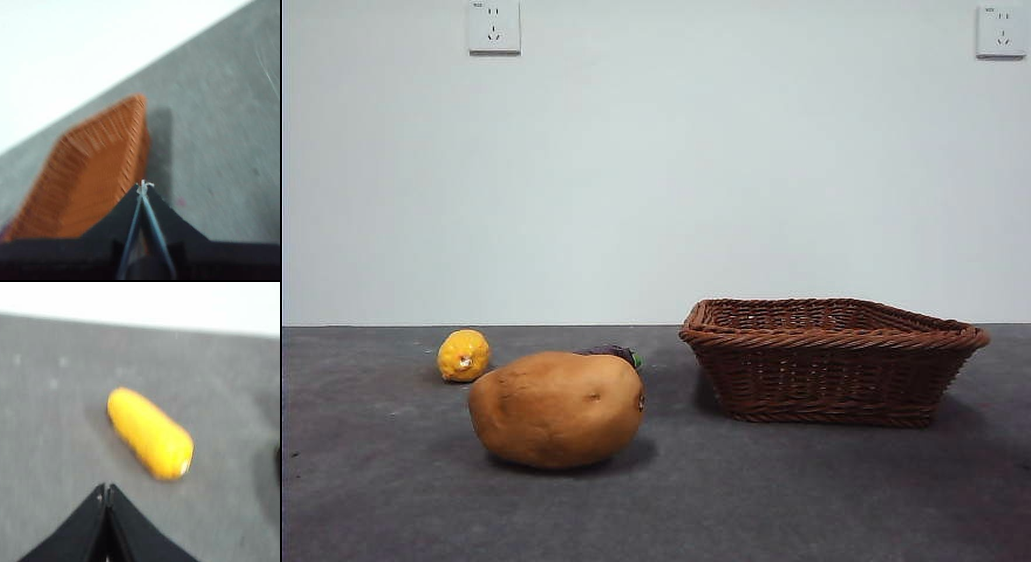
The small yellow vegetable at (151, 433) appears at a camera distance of 37.7 centimetres.
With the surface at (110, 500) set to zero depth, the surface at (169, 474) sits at 24.8 centimetres.
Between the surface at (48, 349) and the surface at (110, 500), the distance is 51.8 centimetres.
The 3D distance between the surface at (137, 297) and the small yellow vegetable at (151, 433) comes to 43.0 centimetres.
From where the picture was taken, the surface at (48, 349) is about 59.9 centimetres away.
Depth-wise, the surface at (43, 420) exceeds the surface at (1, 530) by 13.8 centimetres.
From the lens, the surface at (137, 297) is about 73.4 centimetres away.
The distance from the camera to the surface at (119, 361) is 60.5 centimetres.
